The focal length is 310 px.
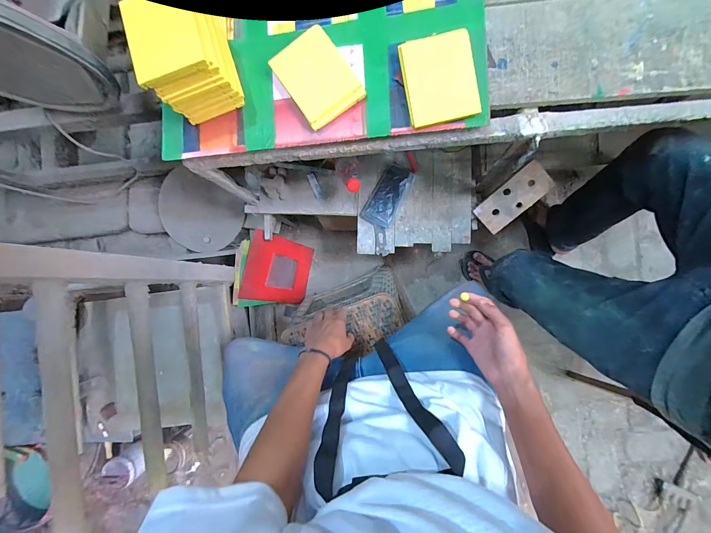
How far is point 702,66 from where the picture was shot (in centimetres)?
49.6

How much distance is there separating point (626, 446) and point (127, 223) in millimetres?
2001

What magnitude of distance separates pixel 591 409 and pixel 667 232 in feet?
2.454

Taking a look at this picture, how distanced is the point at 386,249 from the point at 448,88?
1.405 feet

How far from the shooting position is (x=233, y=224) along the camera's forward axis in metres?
1.177

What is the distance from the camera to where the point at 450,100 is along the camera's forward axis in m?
0.526

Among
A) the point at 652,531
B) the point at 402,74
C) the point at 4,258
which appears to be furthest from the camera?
the point at 652,531

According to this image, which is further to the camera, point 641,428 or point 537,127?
point 641,428

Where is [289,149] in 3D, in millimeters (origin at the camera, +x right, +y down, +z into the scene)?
(-126, -223, 599)

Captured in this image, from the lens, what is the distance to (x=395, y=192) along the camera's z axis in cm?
85.2

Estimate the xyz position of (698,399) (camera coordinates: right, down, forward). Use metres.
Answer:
(0.524, 0.203, 0.481)

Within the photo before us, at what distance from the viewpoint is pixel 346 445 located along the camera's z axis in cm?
36.2

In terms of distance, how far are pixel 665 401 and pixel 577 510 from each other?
0.370 metres

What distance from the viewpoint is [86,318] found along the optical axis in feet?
2.897

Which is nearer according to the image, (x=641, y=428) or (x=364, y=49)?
(x=364, y=49)

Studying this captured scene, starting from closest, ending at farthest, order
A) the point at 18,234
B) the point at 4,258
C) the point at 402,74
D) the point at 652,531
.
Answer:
the point at 4,258, the point at 402,74, the point at 652,531, the point at 18,234

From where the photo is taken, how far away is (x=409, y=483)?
0.274 meters

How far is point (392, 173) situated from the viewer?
86.1cm

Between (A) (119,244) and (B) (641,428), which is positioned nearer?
(B) (641,428)

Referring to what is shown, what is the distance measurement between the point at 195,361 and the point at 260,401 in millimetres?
284

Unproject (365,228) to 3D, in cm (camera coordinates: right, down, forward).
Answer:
(2.8, -10.4, 87.4)

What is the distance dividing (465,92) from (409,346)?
440 millimetres

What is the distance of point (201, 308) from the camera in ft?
2.729
